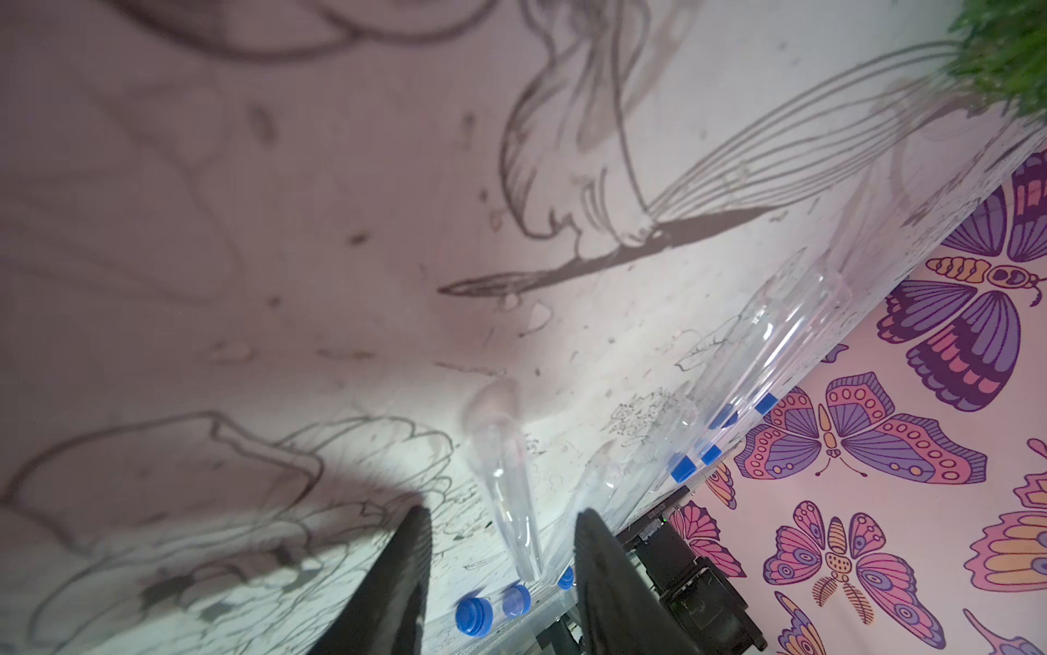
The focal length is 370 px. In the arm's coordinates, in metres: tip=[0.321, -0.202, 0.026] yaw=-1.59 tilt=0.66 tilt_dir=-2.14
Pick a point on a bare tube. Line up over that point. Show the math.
Bare tube: at (501, 471)
Spot straight below the gripper: (481, 485)
Error right in the picture ≈ 0.006 m
Error up in the picture ≈ 0.002 m
Picture right, in the arm's axes = (cos(yaw), sin(yaw)) = (cos(-1.59), sin(-1.59)) = (-0.019, -1.000)
Picture up, in the arm's axes = (-sin(yaw), cos(yaw)) = (1.000, -0.019)
Move = error right × picture right + error up × picture up = 0.006 × (-0.019, -1.000) + 0.002 × (1.000, -0.019) = (0.002, -0.006) m
Target = tip + move = (0.321, -0.202) + (0.002, -0.006) = (0.323, -0.208) m
Distance to move = √(0.002² + (-0.006)²) = 0.006 m
Already lined up (within 0.02 m)? 0.006 < 0.02, so yes
